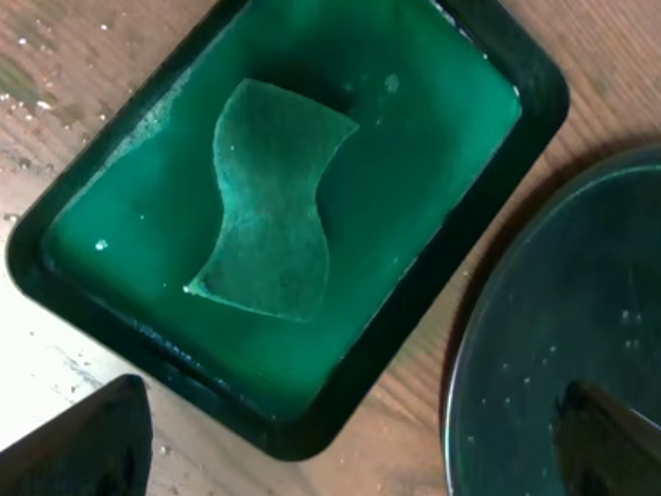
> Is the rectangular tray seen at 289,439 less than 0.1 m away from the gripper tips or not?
no
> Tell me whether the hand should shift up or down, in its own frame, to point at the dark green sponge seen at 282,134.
down
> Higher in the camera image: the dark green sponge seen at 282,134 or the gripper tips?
the dark green sponge seen at 282,134
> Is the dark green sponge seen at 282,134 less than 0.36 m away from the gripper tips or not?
yes
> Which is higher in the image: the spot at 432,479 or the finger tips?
the finger tips
